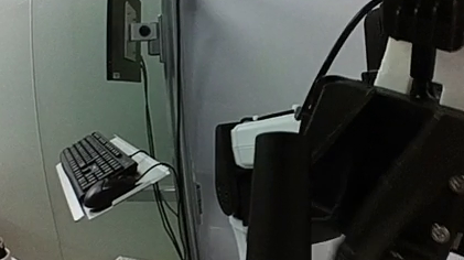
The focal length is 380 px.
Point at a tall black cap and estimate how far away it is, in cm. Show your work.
Pixel: (280, 216)
Endpoints: (250, 206), (309, 206)
Apparent size = 309 - 250 = 59 px
Physical size ≈ 1.4 cm
Depth = focal length · physical size / apparent size = 380 · 1.4 / 59 = 9.0 cm
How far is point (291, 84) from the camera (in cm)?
67.2
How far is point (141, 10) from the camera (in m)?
0.786
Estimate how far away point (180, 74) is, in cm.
73.9
